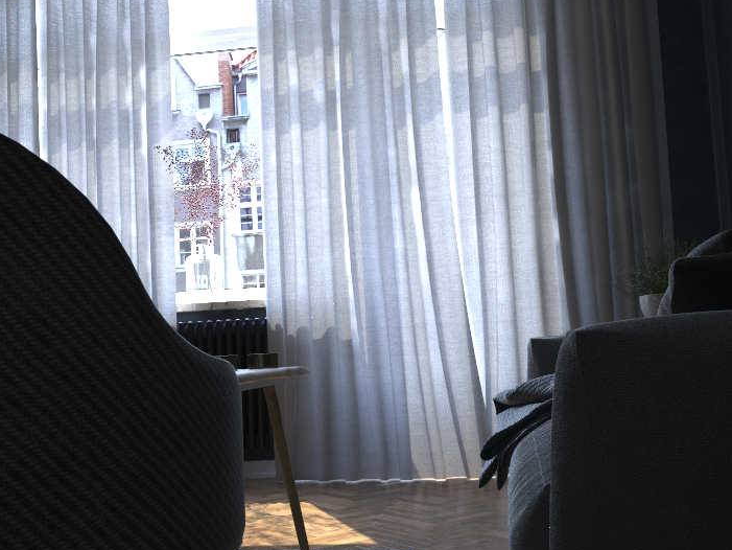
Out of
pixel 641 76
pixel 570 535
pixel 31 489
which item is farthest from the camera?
pixel 641 76

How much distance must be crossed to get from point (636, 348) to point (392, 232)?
3.31 m

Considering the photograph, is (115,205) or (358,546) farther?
(115,205)

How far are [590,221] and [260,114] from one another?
5.22ft

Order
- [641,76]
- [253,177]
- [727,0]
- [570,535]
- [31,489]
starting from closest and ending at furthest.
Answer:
[31,489] → [570,535] → [727,0] → [641,76] → [253,177]

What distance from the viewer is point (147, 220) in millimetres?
4389

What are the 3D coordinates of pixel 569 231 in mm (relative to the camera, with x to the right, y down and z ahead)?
(887, -189, 4020)

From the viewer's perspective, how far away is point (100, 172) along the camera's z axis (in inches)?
173

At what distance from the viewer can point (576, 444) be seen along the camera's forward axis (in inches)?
34.9

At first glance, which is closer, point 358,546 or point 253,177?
point 358,546

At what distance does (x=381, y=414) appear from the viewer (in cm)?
409

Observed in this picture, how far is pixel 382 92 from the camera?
13.8 feet

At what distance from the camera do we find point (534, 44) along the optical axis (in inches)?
161

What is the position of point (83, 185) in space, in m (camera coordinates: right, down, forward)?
(-1.36, -0.43, 4.45)

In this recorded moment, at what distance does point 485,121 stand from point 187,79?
1.65 m

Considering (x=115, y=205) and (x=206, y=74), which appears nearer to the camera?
(x=115, y=205)

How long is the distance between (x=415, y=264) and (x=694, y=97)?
1491mm

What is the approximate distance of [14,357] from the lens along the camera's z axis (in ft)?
2.65

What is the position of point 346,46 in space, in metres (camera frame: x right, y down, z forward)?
(-0.09, -1.05, 4.24)

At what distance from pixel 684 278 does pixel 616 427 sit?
250 millimetres

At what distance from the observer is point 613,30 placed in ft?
13.3

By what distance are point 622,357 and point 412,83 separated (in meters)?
3.46

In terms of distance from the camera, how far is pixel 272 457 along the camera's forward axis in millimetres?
4387
